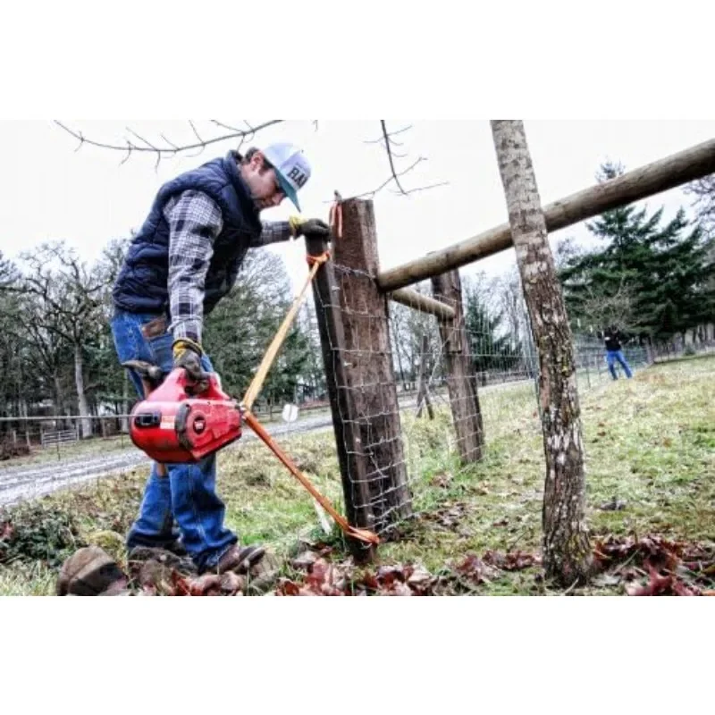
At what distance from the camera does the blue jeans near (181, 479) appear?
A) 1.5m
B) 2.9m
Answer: B
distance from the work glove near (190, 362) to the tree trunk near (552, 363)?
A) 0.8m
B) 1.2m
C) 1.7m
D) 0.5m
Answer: B
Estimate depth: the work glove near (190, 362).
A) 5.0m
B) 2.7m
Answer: B
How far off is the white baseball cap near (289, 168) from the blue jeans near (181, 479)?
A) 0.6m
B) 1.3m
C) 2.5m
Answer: B
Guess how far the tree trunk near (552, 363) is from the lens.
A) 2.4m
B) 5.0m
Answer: A
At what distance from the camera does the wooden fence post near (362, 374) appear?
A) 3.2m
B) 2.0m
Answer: A
